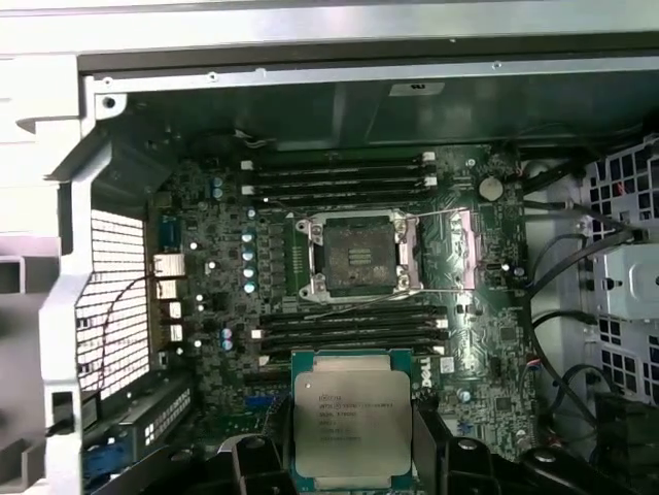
**Camera distance of the socket at pixel [355, 255]? Report lengths in millimeters.**
341

**pixel [313, 211] vs pixel [346, 354], which is further away**
pixel [313, 211]

**How far away from the viewer does pixel [240, 429] sit? Report lengths in millimeters.**
304

